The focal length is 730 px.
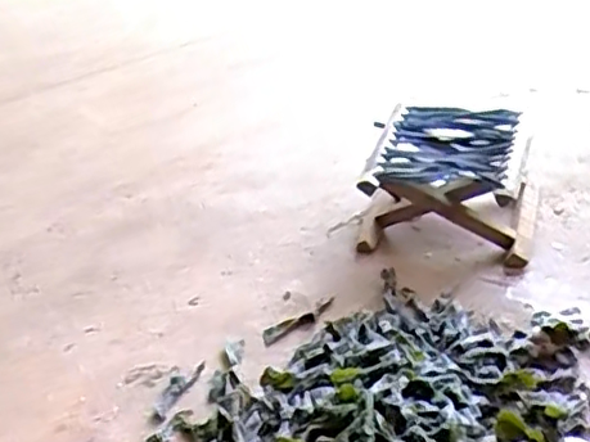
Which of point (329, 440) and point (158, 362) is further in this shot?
point (158, 362)

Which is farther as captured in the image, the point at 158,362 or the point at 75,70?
the point at 75,70

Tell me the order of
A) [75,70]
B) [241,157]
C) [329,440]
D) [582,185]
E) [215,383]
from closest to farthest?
[329,440]
[215,383]
[582,185]
[241,157]
[75,70]

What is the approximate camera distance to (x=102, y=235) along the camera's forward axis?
1.279 m

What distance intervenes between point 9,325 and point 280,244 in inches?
16.39

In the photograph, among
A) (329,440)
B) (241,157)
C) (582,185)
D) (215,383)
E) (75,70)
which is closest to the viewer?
(329,440)

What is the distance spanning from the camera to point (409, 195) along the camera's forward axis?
108.3cm

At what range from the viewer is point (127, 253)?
3.970 feet

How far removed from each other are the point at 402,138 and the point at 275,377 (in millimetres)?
439

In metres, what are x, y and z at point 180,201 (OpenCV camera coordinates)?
(-0.204, -0.036, 1.327)

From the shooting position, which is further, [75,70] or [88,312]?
[75,70]

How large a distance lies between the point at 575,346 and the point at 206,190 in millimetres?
700

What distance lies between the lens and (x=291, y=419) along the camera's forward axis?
81.6cm

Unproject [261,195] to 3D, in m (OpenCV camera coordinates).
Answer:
(-0.059, -0.045, 1.309)

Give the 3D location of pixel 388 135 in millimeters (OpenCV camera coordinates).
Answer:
(149, -135, 1157)

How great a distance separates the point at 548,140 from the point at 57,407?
960mm

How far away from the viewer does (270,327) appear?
1.016m

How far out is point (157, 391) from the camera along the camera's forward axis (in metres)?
0.942

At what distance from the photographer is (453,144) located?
1.103 m

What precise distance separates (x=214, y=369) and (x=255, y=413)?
0.371 ft

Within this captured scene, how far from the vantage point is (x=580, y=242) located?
109.3 centimetres

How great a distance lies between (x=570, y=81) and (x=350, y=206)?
67.7 centimetres

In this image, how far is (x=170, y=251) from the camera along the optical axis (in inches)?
47.38
